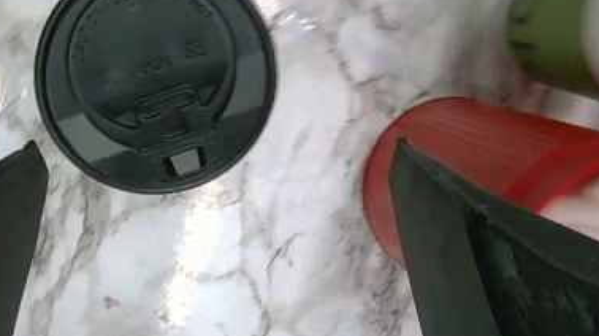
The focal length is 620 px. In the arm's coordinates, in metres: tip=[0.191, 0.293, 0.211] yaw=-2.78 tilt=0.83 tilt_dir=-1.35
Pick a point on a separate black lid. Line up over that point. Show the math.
Separate black lid: at (157, 53)
Going straight down, the gripper lands at: (192, 128)
Gap right in the picture ≈ -0.012 m
Gap up in the picture ≈ 0.027 m
Picture right, in the arm's axes = (cos(yaw), sin(yaw)) = (cos(-2.78), sin(-2.78)) = (-0.935, -0.354)
Picture up, in the arm's axes = (-sin(yaw), cos(yaw)) = (0.354, -0.935)
Move = gap right × picture right + gap up × picture up = -0.012 × (-0.935, -0.354) + 0.027 × (0.354, -0.935) = (0.021, -0.021) m
Goal = tip + move = (0.191, 0.293) + (0.021, -0.021) = (0.212, 0.272) m
Distance to move = √(0.021² + (-0.021)²) = 0.030 m
Lined up to begin with (within 0.02 m)? 0.030 ≥ 0.02, so no
